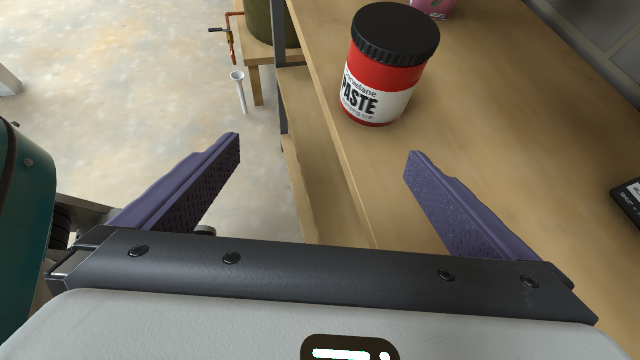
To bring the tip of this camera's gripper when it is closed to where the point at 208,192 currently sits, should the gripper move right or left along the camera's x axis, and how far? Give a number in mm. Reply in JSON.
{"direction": "left", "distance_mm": 65}

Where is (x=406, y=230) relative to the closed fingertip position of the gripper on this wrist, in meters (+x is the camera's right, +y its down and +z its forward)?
(0.090, 0.073, 0.080)

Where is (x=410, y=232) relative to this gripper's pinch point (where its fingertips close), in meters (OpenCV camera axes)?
(0.094, 0.075, 0.079)

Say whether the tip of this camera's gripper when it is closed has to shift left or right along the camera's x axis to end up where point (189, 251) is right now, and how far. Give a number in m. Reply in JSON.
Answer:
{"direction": "left", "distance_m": 0.038}

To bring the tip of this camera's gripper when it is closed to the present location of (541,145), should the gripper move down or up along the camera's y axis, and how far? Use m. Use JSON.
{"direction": "up", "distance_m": 0.028}

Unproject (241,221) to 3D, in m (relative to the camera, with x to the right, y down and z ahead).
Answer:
(-0.350, 0.185, 1.193)

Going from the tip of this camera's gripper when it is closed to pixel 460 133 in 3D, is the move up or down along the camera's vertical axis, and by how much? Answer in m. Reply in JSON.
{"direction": "up", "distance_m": 0.044}

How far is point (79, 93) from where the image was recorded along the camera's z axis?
1.47m

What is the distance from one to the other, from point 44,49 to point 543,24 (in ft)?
7.87

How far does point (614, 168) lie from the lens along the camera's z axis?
1.163 feet

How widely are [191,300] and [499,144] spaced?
409 millimetres

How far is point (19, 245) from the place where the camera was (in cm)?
22.6

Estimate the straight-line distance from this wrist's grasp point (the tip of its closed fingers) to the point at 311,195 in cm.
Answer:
50.5

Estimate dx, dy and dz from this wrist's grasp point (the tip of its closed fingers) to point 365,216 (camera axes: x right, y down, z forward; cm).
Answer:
(4.7, 5.8, 8.5)

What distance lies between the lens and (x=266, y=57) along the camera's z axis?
49.57 inches

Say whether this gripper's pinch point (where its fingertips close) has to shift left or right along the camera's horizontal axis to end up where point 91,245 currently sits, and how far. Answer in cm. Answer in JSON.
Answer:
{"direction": "left", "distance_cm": 7.4}

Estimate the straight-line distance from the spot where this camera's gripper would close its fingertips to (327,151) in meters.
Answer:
0.58

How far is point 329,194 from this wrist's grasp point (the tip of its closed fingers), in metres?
0.51

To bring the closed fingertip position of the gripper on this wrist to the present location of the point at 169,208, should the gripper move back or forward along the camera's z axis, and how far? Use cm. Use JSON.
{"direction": "back", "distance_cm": 10.1}

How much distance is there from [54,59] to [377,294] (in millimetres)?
2299
